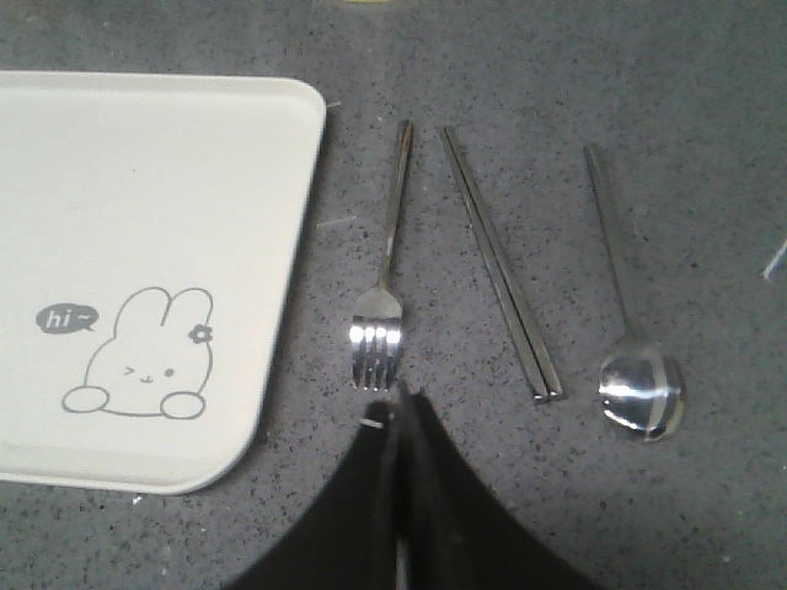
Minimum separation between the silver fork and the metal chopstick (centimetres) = 2
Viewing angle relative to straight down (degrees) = 33
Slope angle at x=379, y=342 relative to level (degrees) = 1
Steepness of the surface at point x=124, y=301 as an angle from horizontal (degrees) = 0
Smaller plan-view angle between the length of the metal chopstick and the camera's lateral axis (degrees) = 79
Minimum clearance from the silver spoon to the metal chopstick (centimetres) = 2
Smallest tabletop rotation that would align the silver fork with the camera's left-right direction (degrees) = 87
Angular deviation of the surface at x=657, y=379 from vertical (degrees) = 89
